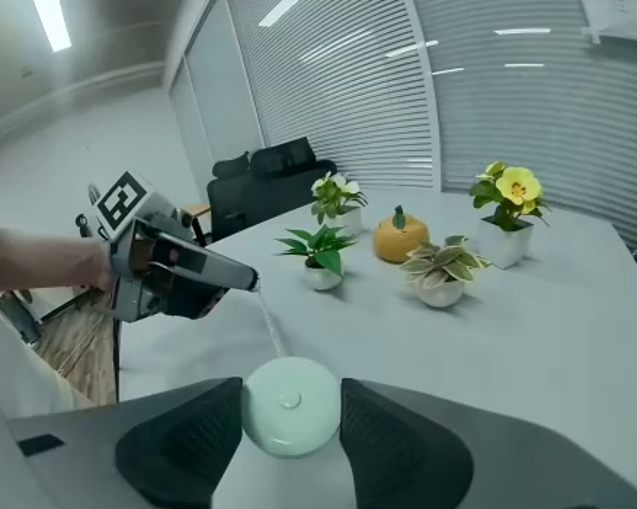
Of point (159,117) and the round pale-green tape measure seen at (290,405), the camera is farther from point (159,117).
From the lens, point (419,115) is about 71 centimetres away.
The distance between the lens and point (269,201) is 110 centimetres.
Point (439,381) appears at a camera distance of 17 centimetres.
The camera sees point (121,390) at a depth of 19 centimetres.
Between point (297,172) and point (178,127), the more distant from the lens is point (178,127).
